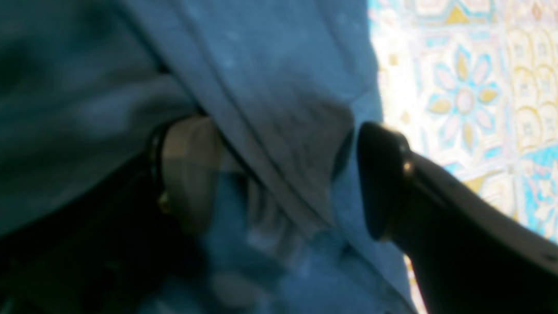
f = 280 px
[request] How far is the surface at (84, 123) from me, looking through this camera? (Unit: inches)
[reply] 3.5in, roughly.
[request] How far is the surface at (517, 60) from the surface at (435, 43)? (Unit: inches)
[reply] I get 3.0in.
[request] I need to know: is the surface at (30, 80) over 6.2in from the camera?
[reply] No
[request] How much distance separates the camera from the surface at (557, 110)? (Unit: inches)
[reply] The depth is 8.0in.
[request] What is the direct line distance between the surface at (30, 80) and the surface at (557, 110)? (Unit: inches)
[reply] Just about 12.0in.
